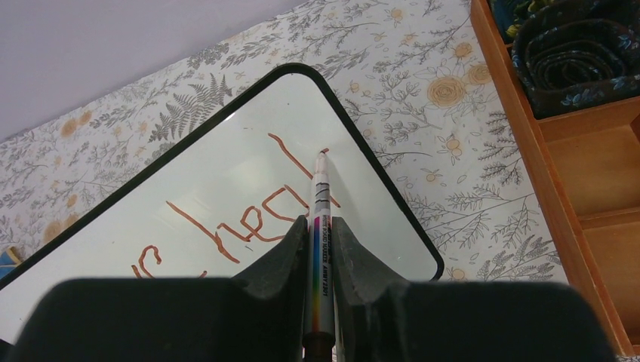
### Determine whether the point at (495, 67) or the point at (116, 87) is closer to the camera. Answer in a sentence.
The point at (495, 67) is closer to the camera.

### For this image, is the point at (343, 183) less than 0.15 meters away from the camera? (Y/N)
N

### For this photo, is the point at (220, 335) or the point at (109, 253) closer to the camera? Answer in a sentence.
The point at (220, 335) is closest.

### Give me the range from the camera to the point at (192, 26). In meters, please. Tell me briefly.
Close to 0.501 meters.

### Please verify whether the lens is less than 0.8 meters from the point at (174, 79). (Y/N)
Y

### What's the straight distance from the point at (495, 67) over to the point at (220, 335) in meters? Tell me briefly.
0.365 meters or so.

